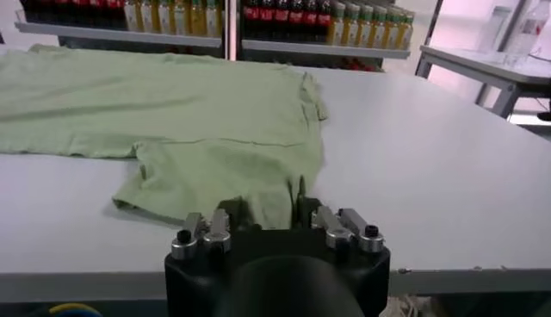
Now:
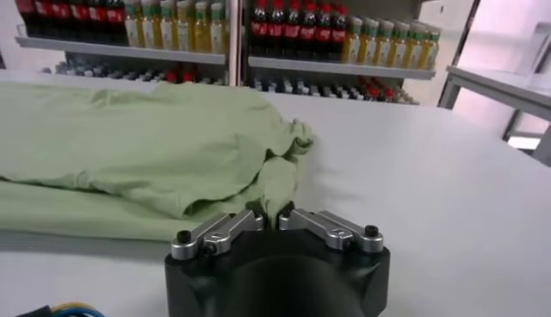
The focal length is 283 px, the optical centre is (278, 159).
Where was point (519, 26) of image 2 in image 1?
[481, 9]
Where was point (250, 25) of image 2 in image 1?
[243, 10]
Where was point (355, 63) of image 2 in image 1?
[339, 44]
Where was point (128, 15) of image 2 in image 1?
[127, 0]
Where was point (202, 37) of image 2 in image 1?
[198, 22]
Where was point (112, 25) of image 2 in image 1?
[111, 10]
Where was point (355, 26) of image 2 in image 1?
[339, 10]
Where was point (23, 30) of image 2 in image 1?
[22, 16]
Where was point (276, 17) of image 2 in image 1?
[267, 2]
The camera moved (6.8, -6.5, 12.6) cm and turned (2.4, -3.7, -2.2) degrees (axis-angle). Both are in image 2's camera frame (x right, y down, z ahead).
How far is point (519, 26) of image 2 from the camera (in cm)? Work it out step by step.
Same point in image 1: (481, 9)
Lens distortion: small
Corrected for the turn = (481, 9) rotated by (-2.4, 3.7, 2.2) degrees = (511, 25)
Shift in x = 511 − 519 = -8 px, too small to triangulate
Estimated depth ≈ 171.3 cm
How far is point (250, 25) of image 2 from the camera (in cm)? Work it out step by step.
Same point in image 1: (243, 10)
Lens distortion: small
Corrected for the turn = (243, 10) rotated by (-2.4, 3.7, 2.2) degrees = (267, 25)
Shift in x = 267 − 250 = 17 px
Pixels from centre = 267 − 278 = -11 px
Depth = (focal length × move right − pixels from centre × move ahead) / shift = (283 × 6.8 − (-11) × 12.6) / 17 = (1924.4 − (-138.6)) / 17 = 2063 / 17 = 121.4 cm
